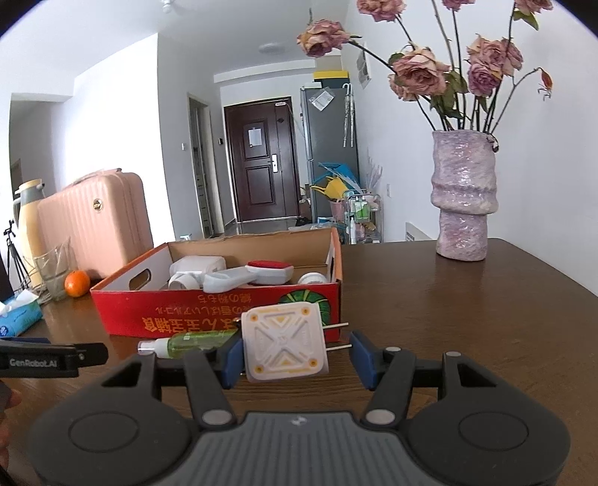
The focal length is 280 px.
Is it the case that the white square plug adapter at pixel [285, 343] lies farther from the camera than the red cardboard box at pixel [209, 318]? No.
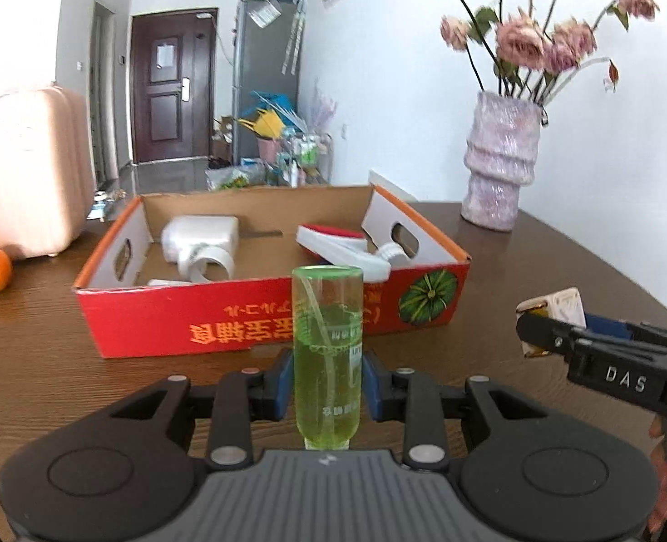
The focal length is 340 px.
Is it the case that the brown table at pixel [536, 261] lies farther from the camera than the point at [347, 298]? Yes.
